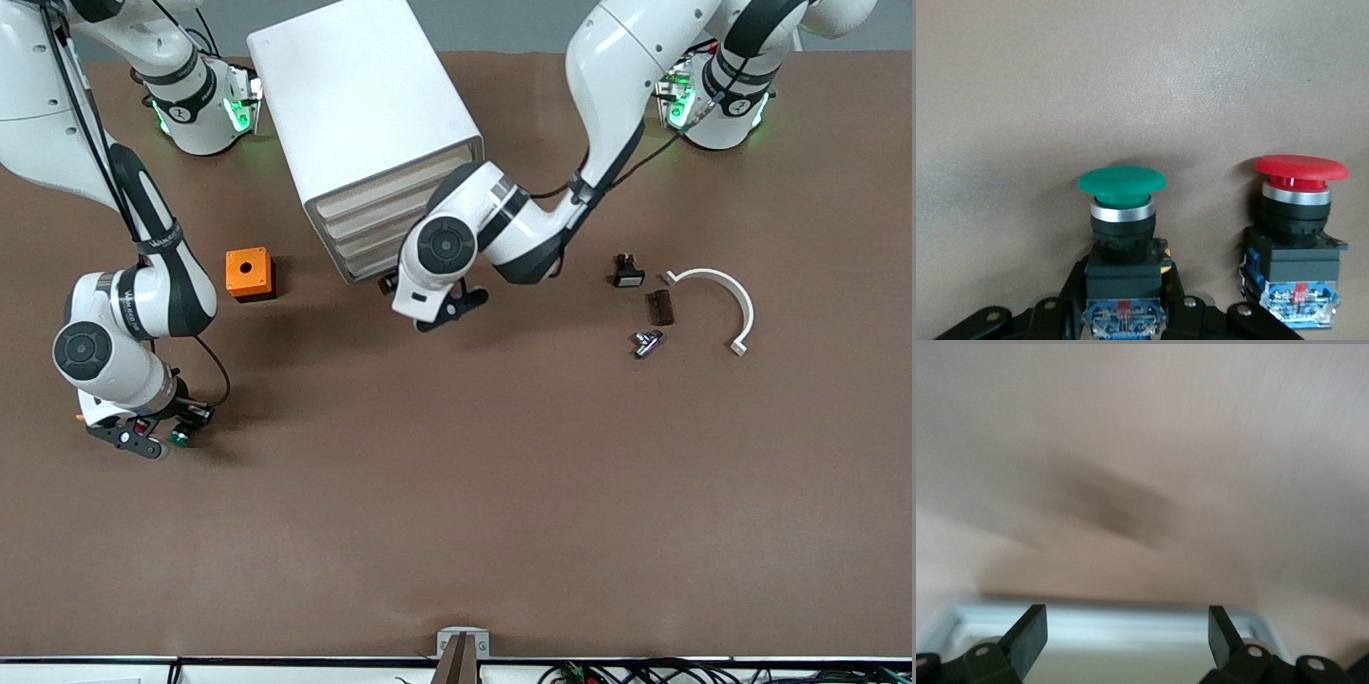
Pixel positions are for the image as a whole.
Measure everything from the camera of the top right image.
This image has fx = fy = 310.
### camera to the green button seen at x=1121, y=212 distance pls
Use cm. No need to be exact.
12 cm

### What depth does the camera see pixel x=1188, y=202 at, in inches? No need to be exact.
6 in

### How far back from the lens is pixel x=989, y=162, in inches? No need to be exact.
6 in

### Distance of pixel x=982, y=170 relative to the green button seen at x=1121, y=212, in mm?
74 mm

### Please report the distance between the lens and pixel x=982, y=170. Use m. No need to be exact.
0.15 m

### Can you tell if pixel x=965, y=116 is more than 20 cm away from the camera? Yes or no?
no

